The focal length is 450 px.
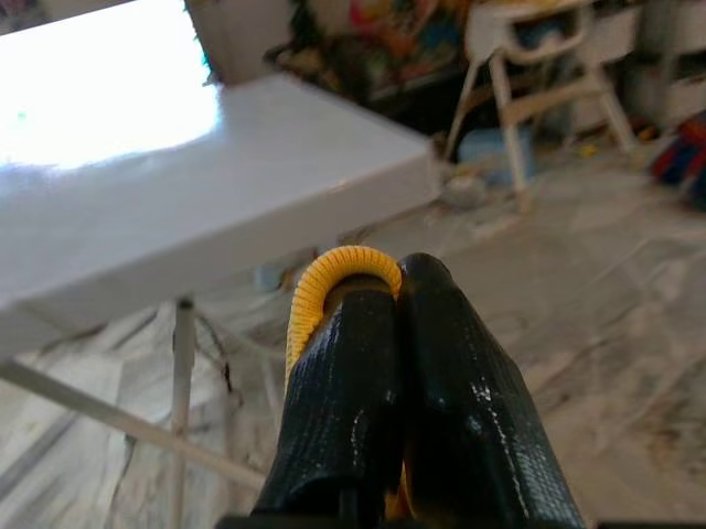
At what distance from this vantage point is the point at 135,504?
3.165 ft

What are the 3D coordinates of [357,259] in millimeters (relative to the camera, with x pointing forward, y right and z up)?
(84, 1, 0)

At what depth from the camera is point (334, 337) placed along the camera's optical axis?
6.6 cm

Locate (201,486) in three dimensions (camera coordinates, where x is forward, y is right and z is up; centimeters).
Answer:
(96.7, -33.2, -49.1)

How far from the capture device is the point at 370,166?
0.331 metres

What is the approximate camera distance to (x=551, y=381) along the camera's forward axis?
0.968 meters

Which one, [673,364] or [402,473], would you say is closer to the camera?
[402,473]

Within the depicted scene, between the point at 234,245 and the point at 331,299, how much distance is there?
0.253 m

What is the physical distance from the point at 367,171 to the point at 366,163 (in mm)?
13

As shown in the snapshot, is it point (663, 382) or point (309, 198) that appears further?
point (663, 382)

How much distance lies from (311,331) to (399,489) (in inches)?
1.13

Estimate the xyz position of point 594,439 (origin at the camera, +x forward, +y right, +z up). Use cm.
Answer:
(84.9, 45.8, -34.0)

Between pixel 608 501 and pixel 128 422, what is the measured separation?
792 mm

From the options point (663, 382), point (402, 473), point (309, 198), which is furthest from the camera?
point (663, 382)

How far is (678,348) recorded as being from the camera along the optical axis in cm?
96.3

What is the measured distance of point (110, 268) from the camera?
30.4 cm

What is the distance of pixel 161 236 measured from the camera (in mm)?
323

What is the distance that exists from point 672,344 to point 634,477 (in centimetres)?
34.2

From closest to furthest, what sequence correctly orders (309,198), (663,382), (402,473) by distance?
1. (402,473)
2. (309,198)
3. (663,382)

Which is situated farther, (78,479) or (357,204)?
(78,479)

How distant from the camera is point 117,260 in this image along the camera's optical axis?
0.307 m

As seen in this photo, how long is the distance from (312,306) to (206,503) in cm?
103.1

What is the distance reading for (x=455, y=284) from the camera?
0.080m
